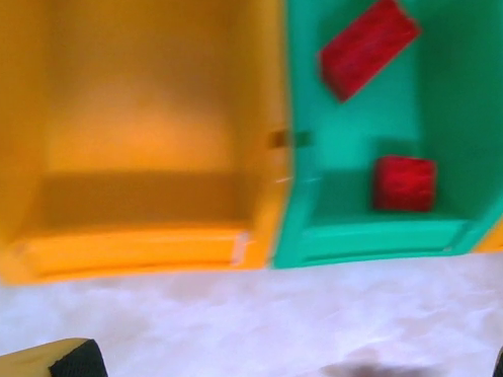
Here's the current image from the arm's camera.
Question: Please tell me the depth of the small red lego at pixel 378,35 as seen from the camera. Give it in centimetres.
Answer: I'd say 23.2 centimetres.

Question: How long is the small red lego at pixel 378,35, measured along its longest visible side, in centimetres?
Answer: I'd put the small red lego at pixel 378,35 at 6.3 centimetres.

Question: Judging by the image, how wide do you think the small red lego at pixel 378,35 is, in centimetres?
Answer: My estimate is 3.0 centimetres.

